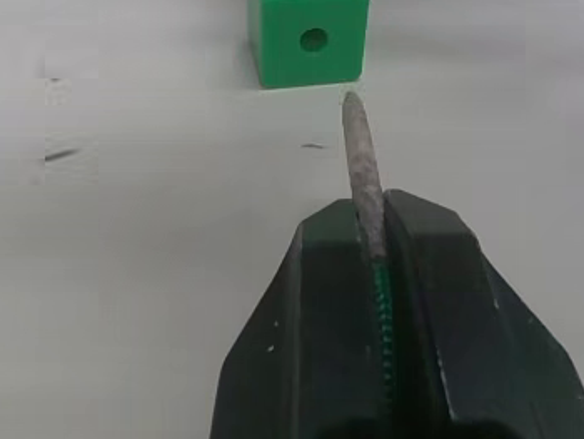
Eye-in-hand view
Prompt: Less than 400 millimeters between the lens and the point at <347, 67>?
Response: yes

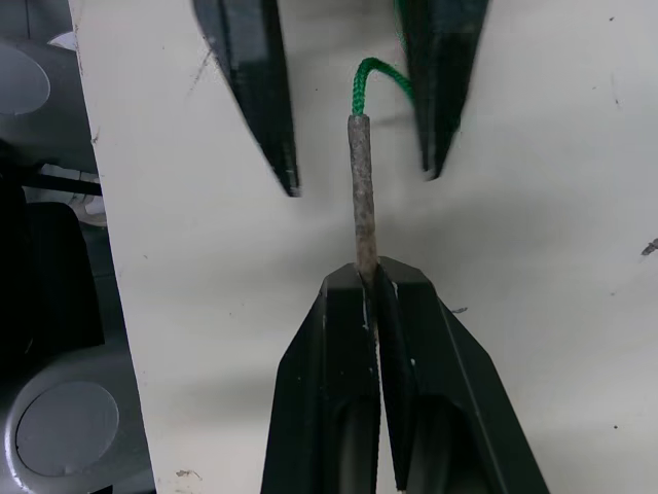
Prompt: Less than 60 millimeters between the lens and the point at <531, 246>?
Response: no

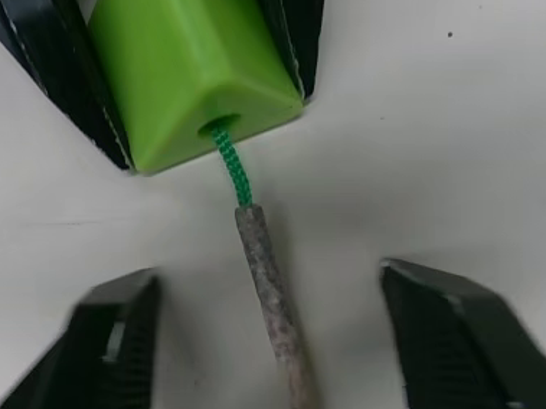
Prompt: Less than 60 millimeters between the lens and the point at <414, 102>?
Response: no

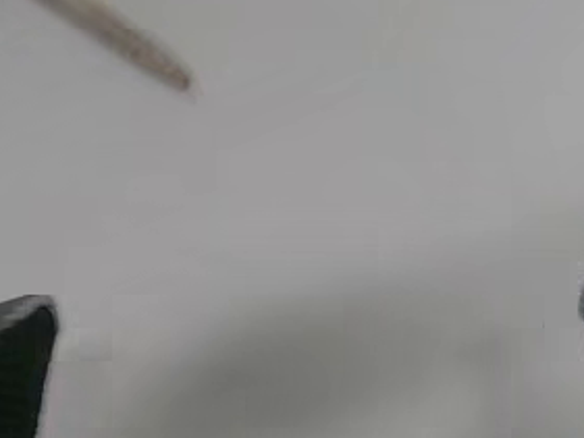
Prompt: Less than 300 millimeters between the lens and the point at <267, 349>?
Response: yes

